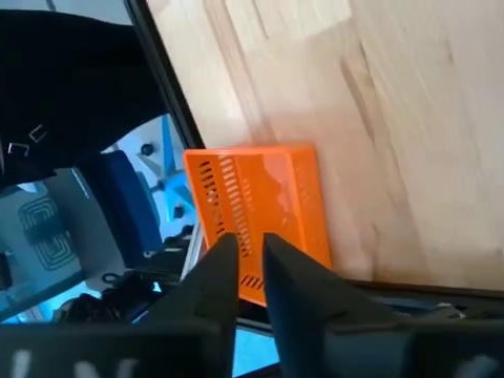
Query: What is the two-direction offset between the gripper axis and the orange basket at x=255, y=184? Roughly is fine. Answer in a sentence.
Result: You'd move 2 centimetres right and 6 centimetres down.
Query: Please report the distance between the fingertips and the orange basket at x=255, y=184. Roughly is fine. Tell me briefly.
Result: Around 24 centimetres, I'd say.
